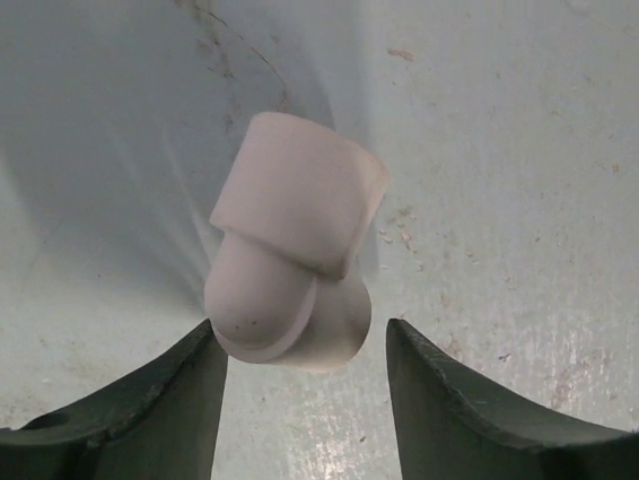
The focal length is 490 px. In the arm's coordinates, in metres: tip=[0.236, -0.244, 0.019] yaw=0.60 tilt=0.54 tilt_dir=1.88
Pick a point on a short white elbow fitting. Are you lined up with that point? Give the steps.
Short white elbow fitting: pixel (294, 265)
Going straight down, the gripper lands at: (302, 329)
Offset right in the picture ≈ -0.005 m
Offset up in the picture ≈ 0.028 m
Picture right, in the arm's axes = (cos(yaw), sin(yaw)) = (cos(0.60), sin(0.60)) = (0.825, 0.565)
Picture up, in the arm's axes = (-sin(yaw), cos(yaw)) = (-0.565, 0.825)
Move = offset right × picture right + offset up × picture up = -0.005 × (0.825, 0.565) + 0.028 × (-0.565, 0.825) = (-0.020, 0.020) m
New position = tip + move = (0.236, -0.244) + (-0.020, 0.020) = (0.216, -0.224) m
Distance to move = √((-0.020)² + 0.020²) = 0.028 m
Lined up (within 0.02 m)? 0.028 ≥ 0.02, so no
